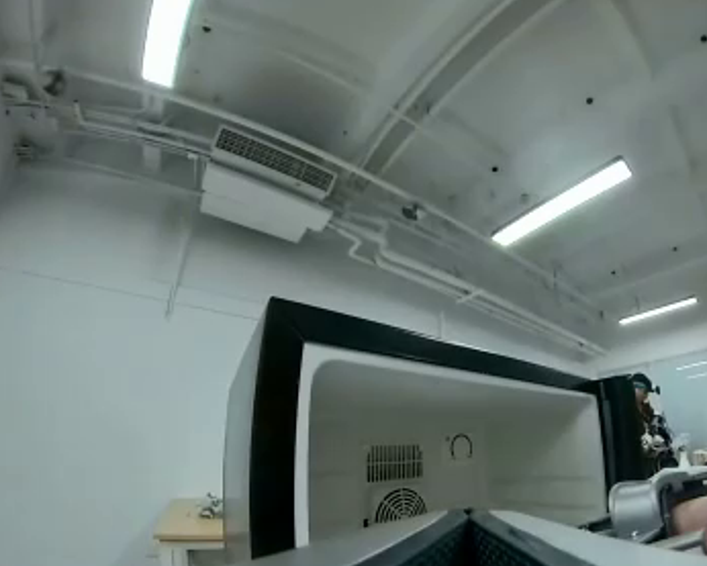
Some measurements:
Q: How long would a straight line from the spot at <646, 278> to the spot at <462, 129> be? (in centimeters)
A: 365.2 centimeters
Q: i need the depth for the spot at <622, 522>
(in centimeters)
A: 7.9 centimeters
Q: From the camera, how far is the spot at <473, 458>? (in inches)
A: 15.6 inches
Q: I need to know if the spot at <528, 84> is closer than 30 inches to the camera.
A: Nope
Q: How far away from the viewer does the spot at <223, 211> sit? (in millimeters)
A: 2480 millimeters
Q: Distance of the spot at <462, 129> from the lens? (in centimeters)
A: 241.3 centimeters
